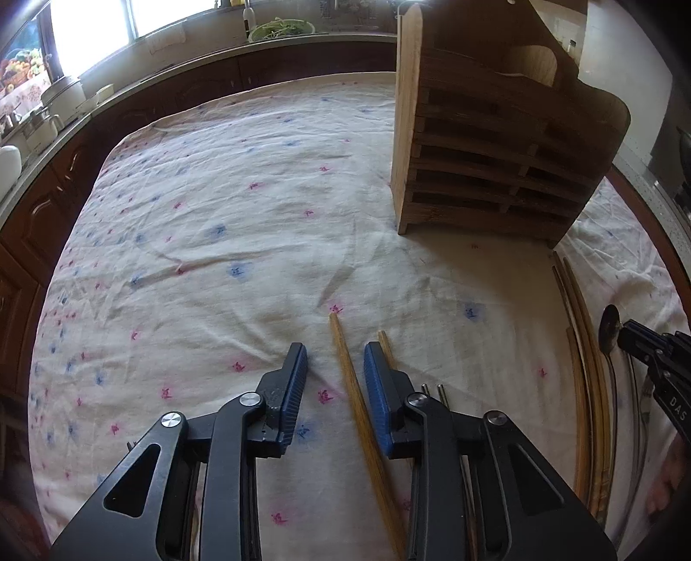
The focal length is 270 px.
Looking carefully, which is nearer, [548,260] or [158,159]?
[548,260]

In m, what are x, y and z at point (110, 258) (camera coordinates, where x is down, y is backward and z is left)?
(-0.021, -0.168, 0.189)

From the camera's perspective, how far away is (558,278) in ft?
0.476

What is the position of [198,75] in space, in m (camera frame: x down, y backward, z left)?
(-0.809, -0.699, 0.523)

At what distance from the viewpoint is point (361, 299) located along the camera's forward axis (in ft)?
0.466

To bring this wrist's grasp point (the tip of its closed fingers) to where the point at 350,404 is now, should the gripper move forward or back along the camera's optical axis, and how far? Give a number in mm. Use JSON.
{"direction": "back", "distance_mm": 18}

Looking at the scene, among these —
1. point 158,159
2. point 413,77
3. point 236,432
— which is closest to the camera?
point 236,432

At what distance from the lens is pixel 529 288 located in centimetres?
14.2

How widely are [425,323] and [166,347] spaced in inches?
5.67

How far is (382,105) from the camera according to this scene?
11.32 inches

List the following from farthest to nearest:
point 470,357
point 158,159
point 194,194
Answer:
point 158,159
point 194,194
point 470,357

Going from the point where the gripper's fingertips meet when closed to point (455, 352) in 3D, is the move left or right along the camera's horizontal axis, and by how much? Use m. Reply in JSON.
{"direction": "right", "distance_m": 0.064}

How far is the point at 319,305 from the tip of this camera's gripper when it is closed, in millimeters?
26

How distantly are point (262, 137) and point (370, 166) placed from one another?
127mm

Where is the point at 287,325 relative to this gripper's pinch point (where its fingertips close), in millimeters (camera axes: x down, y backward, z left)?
(-13, -4, 23)

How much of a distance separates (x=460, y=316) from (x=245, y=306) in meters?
0.119

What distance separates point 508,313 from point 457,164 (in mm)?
91

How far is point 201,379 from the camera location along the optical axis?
11.9 centimetres

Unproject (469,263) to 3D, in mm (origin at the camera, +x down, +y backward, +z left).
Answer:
(-13, -154, -87)

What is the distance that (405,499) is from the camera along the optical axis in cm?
8.6

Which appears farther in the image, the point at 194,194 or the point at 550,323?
the point at 194,194

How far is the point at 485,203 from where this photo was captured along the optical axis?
0.143 meters

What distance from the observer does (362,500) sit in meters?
0.088

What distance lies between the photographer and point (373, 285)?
0.481 feet

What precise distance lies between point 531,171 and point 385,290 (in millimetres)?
117

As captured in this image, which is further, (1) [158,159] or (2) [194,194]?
(1) [158,159]

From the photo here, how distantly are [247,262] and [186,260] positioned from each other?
47 mm
